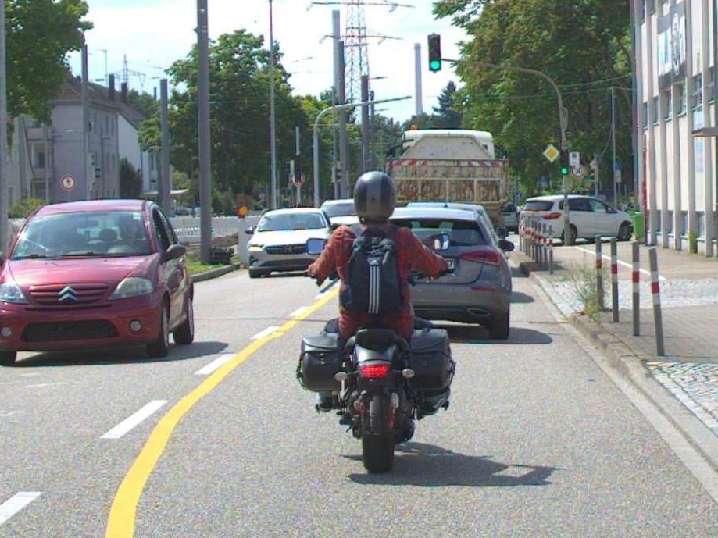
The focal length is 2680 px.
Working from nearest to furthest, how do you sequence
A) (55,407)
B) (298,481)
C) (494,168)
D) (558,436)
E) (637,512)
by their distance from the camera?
1. (637,512)
2. (298,481)
3. (558,436)
4. (55,407)
5. (494,168)

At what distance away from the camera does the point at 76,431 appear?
677 inches

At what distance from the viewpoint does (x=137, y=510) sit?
13.0 meters

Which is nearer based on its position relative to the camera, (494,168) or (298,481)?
(298,481)

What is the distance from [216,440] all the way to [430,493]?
300 centimetres

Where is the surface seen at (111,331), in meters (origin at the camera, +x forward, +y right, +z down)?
(25.11, -2.30, 0.57)

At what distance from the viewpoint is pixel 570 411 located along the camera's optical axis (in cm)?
1869

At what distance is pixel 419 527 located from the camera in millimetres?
12404

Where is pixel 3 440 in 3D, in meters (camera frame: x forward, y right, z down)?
(16.81, -2.21, 1.06)

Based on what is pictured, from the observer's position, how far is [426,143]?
62.0 m

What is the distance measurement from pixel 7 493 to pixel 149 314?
1165cm

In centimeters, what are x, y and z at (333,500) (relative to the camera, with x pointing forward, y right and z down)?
(1338, -12, 114)

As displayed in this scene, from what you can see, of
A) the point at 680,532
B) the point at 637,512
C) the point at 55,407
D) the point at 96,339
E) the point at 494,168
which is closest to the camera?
the point at 680,532

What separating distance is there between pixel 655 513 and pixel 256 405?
6.44 m

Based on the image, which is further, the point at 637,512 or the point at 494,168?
the point at 494,168

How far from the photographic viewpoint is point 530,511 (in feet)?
42.9

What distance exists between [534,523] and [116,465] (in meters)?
3.16

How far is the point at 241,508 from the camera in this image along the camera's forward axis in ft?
42.7

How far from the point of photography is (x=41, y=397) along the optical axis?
20143mm

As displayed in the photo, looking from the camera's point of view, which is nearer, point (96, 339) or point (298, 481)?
point (298, 481)

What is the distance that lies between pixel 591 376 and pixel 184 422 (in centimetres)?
597

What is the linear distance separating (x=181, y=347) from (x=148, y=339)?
941 mm

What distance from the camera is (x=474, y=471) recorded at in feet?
48.4
